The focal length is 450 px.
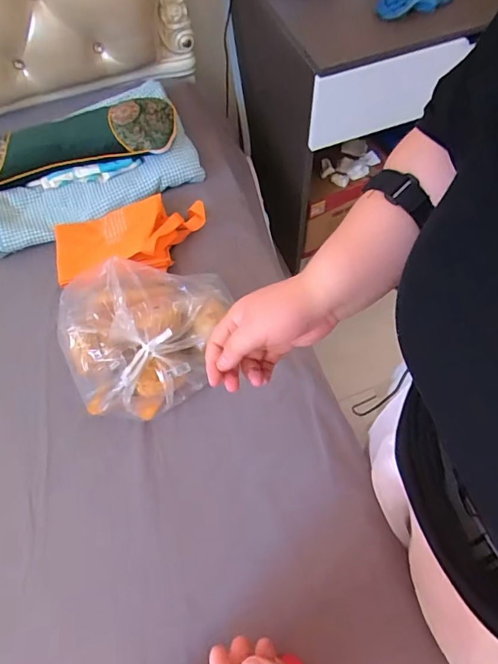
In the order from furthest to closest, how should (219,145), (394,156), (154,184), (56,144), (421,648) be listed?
(219,145) → (154,184) → (56,144) → (421,648) → (394,156)

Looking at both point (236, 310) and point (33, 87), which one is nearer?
point (236, 310)

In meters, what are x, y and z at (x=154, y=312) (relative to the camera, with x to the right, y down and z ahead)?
(-0.145, -0.032, 0.680)

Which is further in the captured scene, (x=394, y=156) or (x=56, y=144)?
(x=56, y=144)

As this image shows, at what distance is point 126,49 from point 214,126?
1.102 feet

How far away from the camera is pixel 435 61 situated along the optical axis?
0.87 metres

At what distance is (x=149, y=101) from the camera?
0.89m

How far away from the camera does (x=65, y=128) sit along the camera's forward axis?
86.7 centimetres

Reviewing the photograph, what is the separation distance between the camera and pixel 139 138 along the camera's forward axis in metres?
0.85

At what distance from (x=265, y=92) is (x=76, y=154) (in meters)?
0.81

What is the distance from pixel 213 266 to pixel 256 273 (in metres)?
0.10

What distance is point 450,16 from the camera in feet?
3.62

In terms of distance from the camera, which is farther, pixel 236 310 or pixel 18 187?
pixel 18 187

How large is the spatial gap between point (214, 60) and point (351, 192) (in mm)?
539

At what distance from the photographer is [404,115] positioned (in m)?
0.98

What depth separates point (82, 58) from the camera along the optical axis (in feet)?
3.10

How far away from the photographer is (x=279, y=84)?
1.42 metres

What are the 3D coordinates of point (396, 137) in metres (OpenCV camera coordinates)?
(0.460, -0.606, 1.340)

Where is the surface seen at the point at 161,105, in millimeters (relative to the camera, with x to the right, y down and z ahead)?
(-183, -474, 890)

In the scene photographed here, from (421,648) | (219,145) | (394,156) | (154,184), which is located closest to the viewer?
(394,156)

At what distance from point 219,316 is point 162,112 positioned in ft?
1.51

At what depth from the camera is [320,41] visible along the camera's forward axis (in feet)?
3.36

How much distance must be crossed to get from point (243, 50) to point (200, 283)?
89.0cm
